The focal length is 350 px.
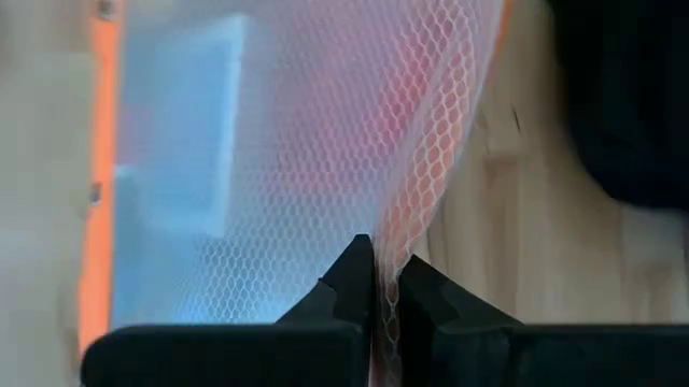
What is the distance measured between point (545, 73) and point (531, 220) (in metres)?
0.095

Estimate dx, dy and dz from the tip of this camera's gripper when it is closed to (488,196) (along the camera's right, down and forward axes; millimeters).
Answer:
(82, -17, 115)

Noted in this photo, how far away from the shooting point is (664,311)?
0.229m

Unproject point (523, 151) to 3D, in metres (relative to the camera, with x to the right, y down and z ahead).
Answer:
(0.116, -0.027, 0.224)

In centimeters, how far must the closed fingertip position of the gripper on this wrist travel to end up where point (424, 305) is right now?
4.5

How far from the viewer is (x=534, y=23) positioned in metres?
0.222

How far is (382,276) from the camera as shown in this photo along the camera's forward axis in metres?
0.088

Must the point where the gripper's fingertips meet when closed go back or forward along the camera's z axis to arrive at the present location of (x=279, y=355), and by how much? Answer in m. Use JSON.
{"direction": "back", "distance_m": 0.075}

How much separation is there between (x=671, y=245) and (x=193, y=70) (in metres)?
0.318

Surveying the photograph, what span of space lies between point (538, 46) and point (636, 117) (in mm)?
75

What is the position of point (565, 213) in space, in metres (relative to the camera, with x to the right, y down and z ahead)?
(0.144, 0.013, 0.226)

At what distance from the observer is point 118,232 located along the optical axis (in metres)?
0.197

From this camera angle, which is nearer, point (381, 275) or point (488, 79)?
point (381, 275)

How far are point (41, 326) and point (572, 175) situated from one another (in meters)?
0.348

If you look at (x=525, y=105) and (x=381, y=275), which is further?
(x=525, y=105)

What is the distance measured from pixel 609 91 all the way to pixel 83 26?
32.9 cm

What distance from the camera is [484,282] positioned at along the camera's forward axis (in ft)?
0.740

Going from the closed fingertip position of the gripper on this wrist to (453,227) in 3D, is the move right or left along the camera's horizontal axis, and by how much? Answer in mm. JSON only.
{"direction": "right", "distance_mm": 60}

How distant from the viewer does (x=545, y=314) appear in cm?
22.7

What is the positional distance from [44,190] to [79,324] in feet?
0.279

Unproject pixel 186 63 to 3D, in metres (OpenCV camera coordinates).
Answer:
(-0.087, -0.072, 0.193)

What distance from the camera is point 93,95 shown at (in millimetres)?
211

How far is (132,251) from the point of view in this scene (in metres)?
0.192

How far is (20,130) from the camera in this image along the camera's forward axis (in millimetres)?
210
